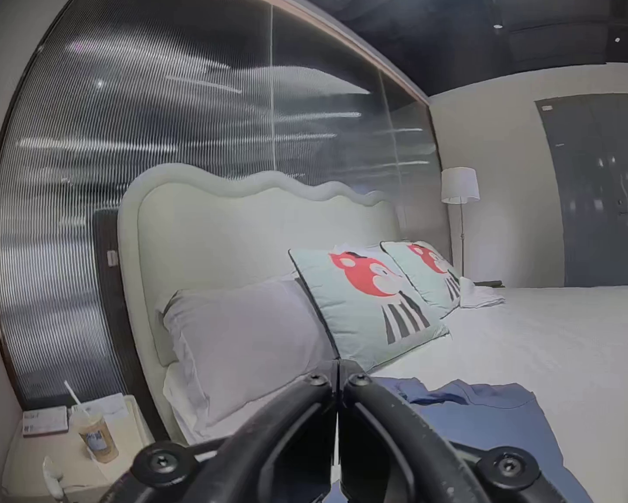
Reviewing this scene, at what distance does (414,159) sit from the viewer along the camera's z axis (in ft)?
7.04

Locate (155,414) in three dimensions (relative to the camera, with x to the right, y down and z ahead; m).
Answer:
(-0.500, 0.483, 0.551)

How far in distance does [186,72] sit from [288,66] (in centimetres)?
62.0

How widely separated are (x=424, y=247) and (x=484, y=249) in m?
1.89

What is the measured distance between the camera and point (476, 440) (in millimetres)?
231

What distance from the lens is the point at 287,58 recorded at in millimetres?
1148

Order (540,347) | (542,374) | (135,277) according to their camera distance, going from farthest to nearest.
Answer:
(135,277), (540,347), (542,374)

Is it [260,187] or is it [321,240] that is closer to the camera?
[260,187]

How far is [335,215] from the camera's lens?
1163 millimetres

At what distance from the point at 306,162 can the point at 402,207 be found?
39.29 inches

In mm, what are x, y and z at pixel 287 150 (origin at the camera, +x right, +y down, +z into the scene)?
(-128, -467, 1086)

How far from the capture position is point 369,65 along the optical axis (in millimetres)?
1811

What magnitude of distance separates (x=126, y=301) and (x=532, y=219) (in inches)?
125.16

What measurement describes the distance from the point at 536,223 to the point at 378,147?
6.356ft

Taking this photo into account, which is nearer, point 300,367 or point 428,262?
point 300,367

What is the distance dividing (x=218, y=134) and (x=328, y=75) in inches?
39.33

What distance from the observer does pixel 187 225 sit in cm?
71.1

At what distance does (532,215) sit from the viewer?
1920mm

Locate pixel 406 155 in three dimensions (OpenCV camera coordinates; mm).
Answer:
(809, -865, 2014)

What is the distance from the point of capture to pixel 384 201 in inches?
59.57

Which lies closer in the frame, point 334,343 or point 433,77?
point 334,343

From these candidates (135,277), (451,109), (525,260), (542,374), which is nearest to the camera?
(542,374)

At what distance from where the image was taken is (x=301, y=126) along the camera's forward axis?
1162mm
